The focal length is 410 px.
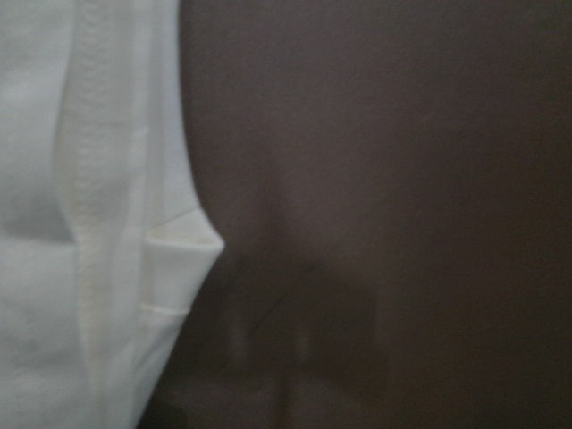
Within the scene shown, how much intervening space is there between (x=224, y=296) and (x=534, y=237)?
0.138 metres

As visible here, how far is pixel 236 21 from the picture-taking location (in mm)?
132

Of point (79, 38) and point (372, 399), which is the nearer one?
point (79, 38)

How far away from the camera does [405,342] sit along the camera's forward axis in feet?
0.545

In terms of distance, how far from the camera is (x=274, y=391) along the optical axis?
0.150 meters

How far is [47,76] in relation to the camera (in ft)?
0.379

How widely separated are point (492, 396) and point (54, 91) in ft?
0.681

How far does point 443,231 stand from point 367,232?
0.034m

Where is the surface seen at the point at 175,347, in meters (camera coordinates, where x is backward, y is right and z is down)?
(-0.137, -0.037, 0.044)

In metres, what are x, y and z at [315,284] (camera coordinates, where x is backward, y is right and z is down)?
(-0.151, 0.011, 0.026)

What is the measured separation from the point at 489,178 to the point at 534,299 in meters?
0.062

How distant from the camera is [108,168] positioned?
0.405ft

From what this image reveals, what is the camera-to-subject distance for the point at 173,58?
0.127 meters

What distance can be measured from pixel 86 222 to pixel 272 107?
0.069 m

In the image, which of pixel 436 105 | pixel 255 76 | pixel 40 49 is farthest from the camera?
pixel 436 105

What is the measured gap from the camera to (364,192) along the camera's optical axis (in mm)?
153

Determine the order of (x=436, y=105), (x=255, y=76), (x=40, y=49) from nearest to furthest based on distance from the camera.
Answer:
(x=40, y=49)
(x=255, y=76)
(x=436, y=105)

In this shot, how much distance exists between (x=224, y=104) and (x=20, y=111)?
2.28 inches

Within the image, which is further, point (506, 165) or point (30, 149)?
point (506, 165)

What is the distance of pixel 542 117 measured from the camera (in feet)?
0.578

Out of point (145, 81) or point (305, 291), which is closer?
point (145, 81)

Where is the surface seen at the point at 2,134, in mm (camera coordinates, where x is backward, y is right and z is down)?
(-114, -79, -22)

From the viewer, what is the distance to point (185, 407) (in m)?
0.140
